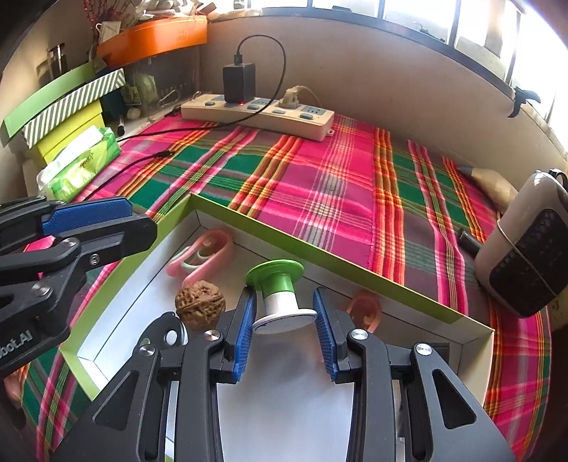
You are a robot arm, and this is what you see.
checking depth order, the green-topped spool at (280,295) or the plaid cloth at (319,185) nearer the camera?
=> The green-topped spool
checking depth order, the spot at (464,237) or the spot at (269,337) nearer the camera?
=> The spot at (269,337)
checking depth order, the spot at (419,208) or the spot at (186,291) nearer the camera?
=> The spot at (186,291)
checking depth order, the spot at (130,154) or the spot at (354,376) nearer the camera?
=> The spot at (354,376)
